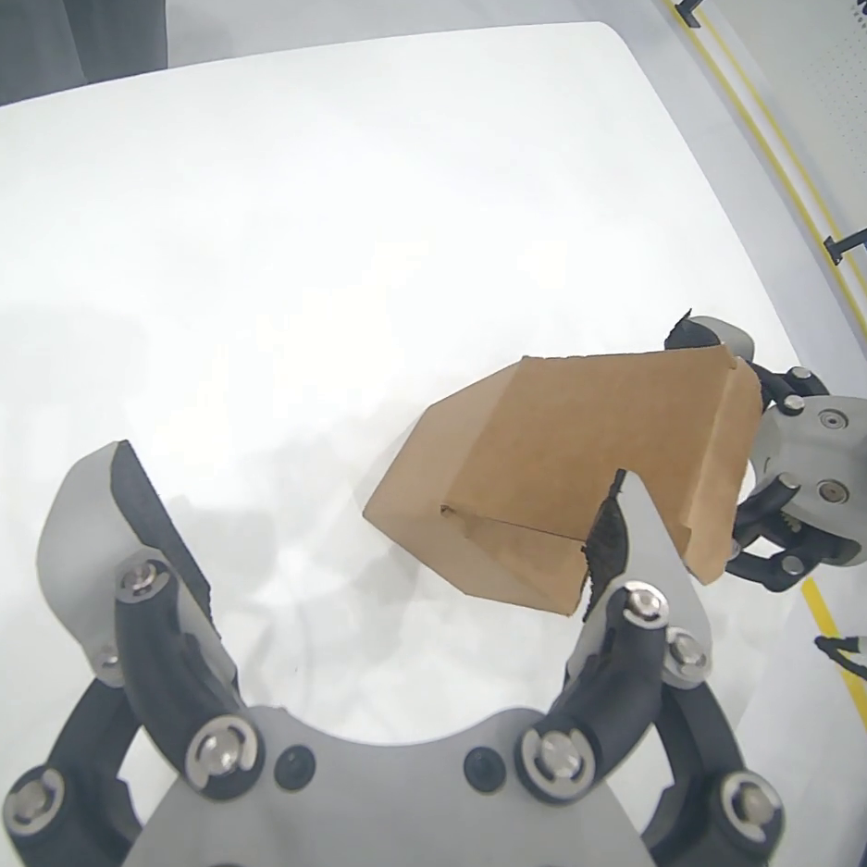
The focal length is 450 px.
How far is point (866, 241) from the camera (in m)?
1.99
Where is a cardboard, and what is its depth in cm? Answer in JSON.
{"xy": [649, 418], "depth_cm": 13.4}
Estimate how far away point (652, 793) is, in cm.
29.2
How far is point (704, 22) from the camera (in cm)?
204.0
